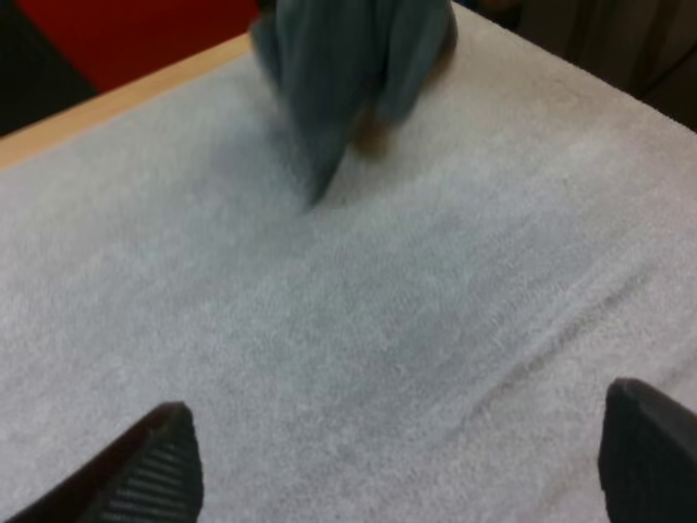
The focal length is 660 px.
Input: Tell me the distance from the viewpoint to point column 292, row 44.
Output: ~53.8 cm
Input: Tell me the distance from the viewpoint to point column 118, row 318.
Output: ~47.8 cm
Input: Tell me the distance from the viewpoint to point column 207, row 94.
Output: ~64.6 cm
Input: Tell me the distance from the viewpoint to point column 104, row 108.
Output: ~62.7 cm
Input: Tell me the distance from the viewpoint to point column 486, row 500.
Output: ~40.8 cm
